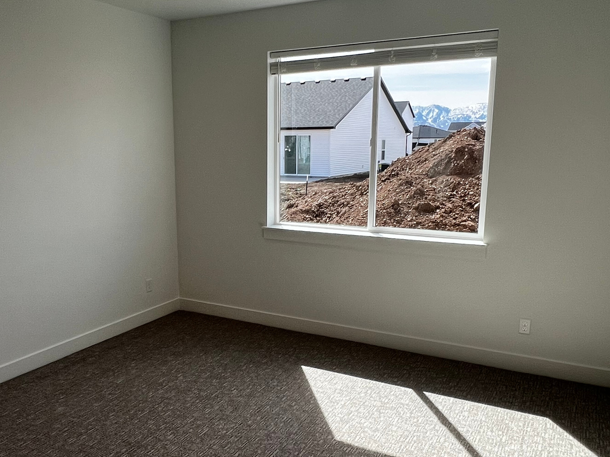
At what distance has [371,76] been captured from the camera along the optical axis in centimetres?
407

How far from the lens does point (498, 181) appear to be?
3624 millimetres

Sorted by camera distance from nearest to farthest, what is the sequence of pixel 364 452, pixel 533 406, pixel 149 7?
pixel 364 452, pixel 533 406, pixel 149 7

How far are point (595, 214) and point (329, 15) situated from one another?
7.04 feet

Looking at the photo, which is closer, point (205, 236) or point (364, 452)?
point (364, 452)

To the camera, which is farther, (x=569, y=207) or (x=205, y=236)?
(x=205, y=236)

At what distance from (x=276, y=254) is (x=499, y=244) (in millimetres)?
1655

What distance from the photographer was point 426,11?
12.1 feet

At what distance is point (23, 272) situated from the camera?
345cm

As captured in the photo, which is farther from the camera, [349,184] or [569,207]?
[349,184]

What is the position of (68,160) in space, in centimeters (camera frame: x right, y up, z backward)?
(-163, 47, -373)

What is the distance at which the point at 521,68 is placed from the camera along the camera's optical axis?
3.49 metres

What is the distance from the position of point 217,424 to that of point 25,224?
179 centimetres

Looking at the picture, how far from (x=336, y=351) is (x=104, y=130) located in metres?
2.34

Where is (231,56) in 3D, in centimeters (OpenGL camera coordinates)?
(-58, 133, -434)

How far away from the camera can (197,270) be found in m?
4.79

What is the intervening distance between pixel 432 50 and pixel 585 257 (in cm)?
160

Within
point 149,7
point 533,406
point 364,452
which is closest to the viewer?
point 364,452

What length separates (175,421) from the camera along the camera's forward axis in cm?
293

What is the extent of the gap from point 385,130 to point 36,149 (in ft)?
7.84

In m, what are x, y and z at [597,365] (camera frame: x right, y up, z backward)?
(1.76, -0.83, -3.52)

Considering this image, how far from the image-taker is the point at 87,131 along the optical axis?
386cm

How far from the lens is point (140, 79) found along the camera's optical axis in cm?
429
